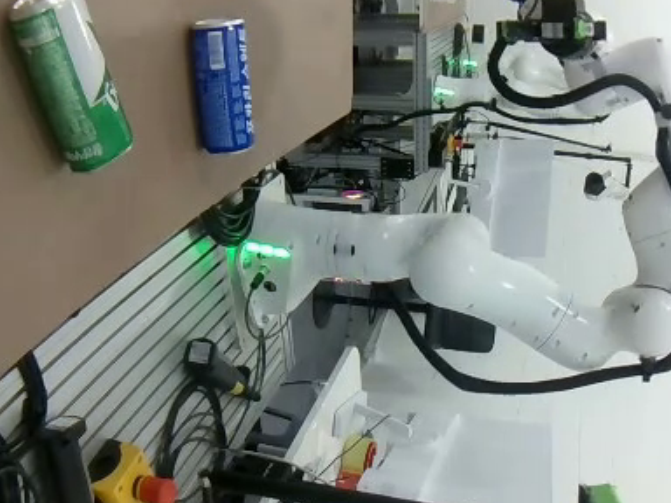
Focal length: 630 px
The point at (320, 451) and the point at (505, 238): which of them is farther from the lens?
a: the point at (505, 238)
b: the point at (320, 451)
a
Which one is more distant from the lens: the point at (598, 418) or the point at (245, 467)?
a: the point at (598, 418)
b: the point at (245, 467)
a
Between the point at (245, 467) and the point at (252, 434), what's the distance?
a: 92 millimeters
b: 132 millimeters
c: 191 millimeters
b
